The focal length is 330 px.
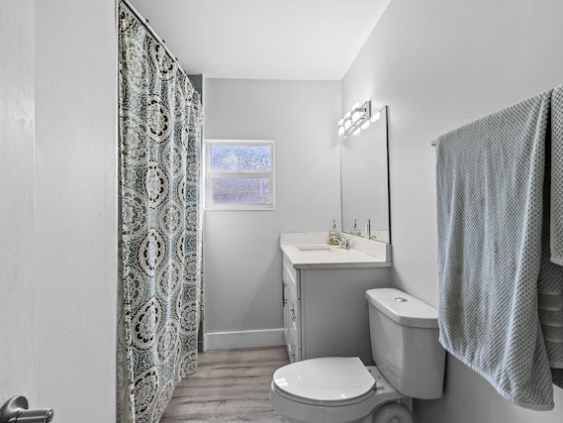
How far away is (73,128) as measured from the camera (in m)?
0.79

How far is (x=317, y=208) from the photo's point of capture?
10.2 ft

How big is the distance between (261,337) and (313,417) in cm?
171

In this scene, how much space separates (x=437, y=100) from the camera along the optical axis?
147cm

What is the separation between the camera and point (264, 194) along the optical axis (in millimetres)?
3080

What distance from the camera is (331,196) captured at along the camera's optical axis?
3.11 meters

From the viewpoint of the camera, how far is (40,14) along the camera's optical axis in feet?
2.20

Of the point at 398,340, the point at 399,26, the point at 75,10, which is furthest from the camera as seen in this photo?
the point at 399,26

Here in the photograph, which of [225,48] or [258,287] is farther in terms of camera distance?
[258,287]

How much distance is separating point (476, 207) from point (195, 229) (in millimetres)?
1948

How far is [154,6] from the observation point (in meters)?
2.01

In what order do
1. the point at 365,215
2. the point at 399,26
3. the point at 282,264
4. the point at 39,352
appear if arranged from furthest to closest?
the point at 282,264, the point at 365,215, the point at 399,26, the point at 39,352

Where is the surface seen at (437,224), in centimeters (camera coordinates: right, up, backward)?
(58, -5, -123)

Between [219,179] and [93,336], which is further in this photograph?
[219,179]

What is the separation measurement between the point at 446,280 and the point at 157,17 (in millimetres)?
2245

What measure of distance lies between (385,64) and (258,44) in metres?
0.97

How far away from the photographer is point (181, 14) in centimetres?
208

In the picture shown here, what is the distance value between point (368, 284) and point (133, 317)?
1.29 meters

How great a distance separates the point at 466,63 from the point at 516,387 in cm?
112

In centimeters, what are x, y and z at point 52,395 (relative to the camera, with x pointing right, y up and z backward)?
(-49, -39, -70)

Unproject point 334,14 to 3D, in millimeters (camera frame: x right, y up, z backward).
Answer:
(337, 1243, -2075)

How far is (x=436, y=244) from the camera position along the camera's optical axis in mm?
1346
